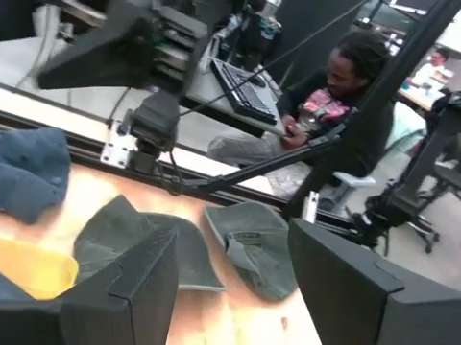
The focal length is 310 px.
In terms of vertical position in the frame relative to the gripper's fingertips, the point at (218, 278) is further down.
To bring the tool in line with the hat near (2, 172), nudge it left.
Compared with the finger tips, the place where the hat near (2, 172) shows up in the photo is higher.
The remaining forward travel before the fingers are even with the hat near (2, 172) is 31 centimetres.
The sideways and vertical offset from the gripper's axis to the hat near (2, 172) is 29 centimetres left and 9 centimetres down.
